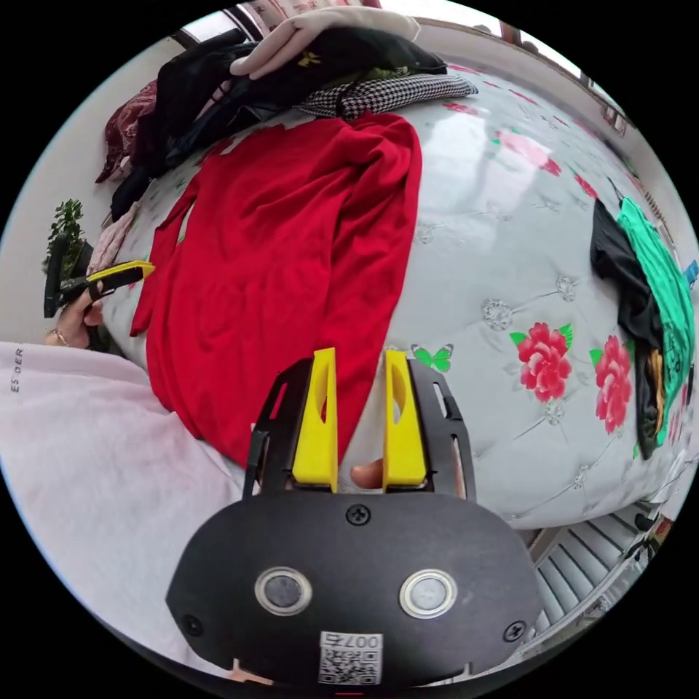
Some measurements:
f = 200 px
1. Hey, which is nearer the camera, the spot at <486, 502> or the spot at <240, 278>?
The spot at <486, 502>
2. Taking depth into account, what's the distance between the spot at <277, 298> and the spot at <240, 278>?
0.064 meters
3. Give the depth of the spot at <399, 293> relative to the camera.
0.175 meters
4. What's the range from the camera to the spot at <195, 216>?
0.234 meters
5. What's the camera depth reading for the spot at <277, 298>?
0.194 meters
6. Is the gap between the camera and the spot at <529, 418> smaller than 0.091 meters?
No
